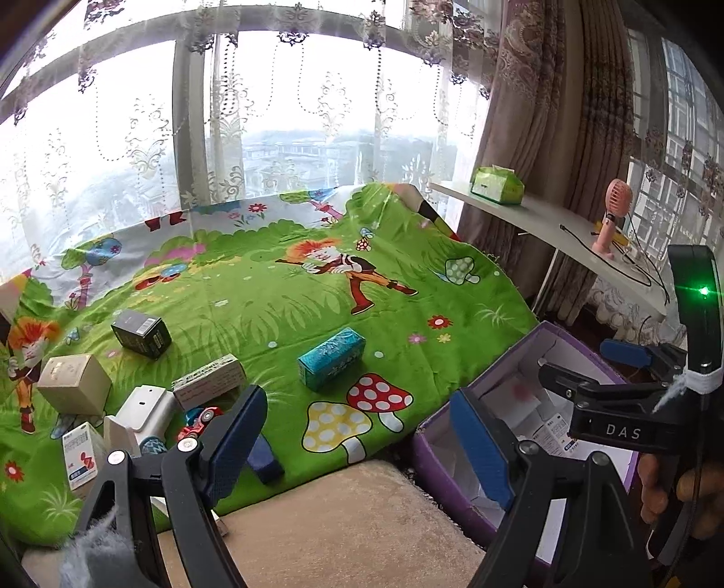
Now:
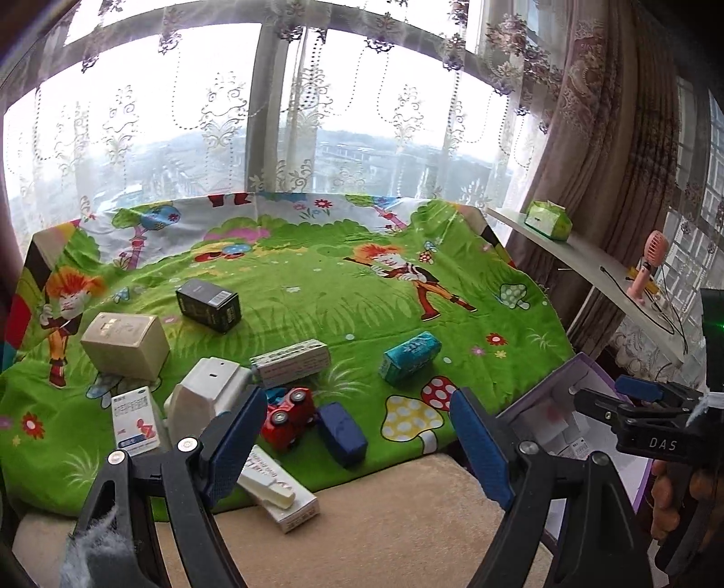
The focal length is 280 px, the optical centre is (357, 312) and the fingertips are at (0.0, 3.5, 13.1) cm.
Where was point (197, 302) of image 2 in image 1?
[128, 333]
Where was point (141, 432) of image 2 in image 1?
[84, 464]
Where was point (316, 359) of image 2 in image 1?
[229, 375]
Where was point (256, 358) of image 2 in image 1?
[176, 381]
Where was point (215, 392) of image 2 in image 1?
[141, 420]
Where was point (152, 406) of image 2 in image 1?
[93, 439]
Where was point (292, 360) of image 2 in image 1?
[206, 380]
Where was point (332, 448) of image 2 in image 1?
[247, 465]
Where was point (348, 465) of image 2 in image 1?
[267, 481]
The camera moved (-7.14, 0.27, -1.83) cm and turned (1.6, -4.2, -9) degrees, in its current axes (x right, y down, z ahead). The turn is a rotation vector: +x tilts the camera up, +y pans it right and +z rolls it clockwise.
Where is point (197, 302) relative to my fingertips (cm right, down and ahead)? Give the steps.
Same point in image 1: (128, 333)
Lens distortion: too large to triangulate
Depth ≈ 29.4 cm
Right of the camera ≈ -19.0 cm
Down from the camera ≈ -1.2 cm
Offset = (right, down, depth) - fingertips = (-19.0, -1.2, 29.4) - (0.0, 3.5, 13.1) = (-19.0, -4.7, 16.3) cm
Between the fingers? no
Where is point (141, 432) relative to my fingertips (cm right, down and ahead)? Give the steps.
Same point in image 1: (84, 464)
Lens distortion: too large to triangulate
Depth ≈ 14.9 cm
Right of the camera ≈ -16.2 cm
Down from the camera ≈ 9.0 cm
Offset = (right, down, depth) - fingertips = (-16.2, 9.0, 14.9) - (0.0, 3.5, 13.1) = (-16.2, 5.5, 1.8) cm
Between the fingers? no
